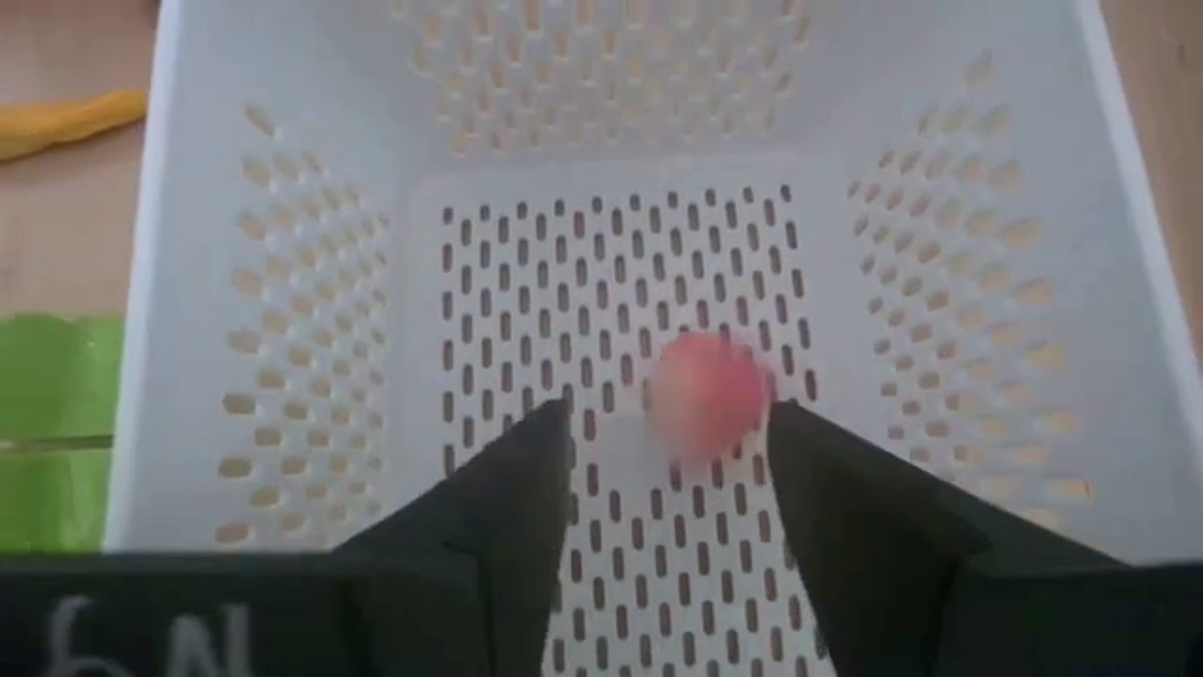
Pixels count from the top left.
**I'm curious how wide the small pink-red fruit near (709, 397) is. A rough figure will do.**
3 cm

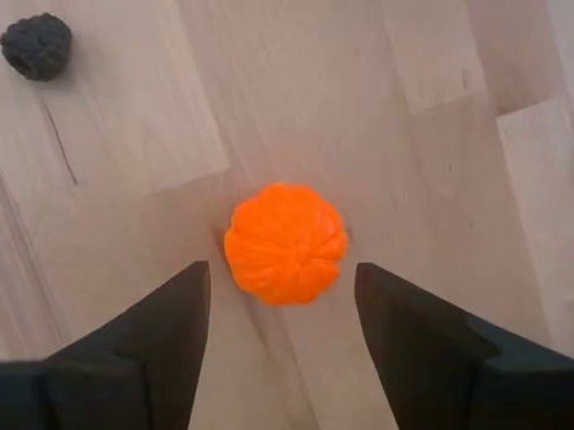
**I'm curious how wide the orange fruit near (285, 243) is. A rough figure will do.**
5 cm

